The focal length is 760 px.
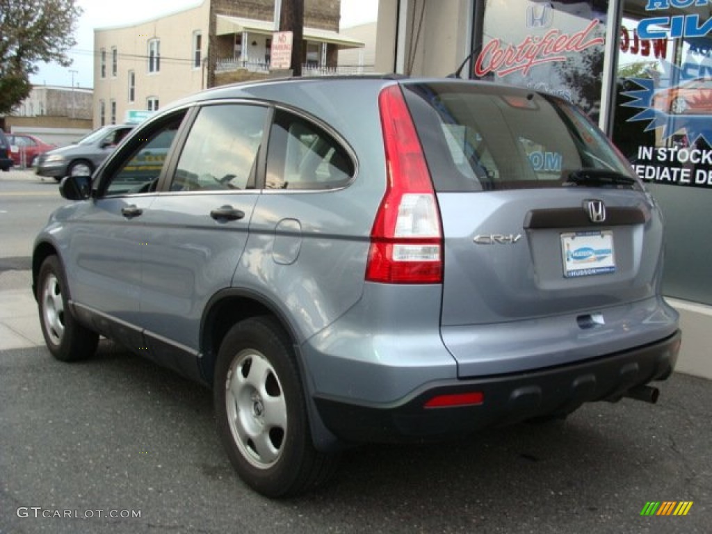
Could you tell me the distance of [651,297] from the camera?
3.48m

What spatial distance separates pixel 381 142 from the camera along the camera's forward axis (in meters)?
2.91

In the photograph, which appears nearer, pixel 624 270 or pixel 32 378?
pixel 624 270

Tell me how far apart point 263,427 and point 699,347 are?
11.8 feet

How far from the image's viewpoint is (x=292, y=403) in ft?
10.00

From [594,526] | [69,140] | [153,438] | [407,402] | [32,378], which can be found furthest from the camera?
[69,140]

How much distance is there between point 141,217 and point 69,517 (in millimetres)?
1677

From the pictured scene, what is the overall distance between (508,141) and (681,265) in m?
3.31

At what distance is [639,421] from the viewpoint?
4539 millimetres

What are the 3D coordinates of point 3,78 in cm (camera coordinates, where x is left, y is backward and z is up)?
(1788, -3838, 955)

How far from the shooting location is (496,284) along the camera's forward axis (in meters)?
2.84

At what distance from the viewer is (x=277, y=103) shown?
3.49 metres

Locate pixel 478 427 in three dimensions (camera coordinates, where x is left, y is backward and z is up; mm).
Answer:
(-453, -2809, -598)

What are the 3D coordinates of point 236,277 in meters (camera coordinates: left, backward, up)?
(0.53, -3.33, -0.05)

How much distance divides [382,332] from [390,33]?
22.0 feet

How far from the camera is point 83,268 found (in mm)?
4809

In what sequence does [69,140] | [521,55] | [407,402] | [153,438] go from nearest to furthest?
1. [407,402]
2. [153,438]
3. [521,55]
4. [69,140]

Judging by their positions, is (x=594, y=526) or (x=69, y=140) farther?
(x=69, y=140)

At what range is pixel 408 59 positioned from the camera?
865cm

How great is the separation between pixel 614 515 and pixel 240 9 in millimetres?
37389

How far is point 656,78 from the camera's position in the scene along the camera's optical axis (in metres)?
6.12

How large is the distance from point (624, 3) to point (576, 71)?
2.36 feet

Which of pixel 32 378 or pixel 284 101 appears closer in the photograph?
pixel 284 101
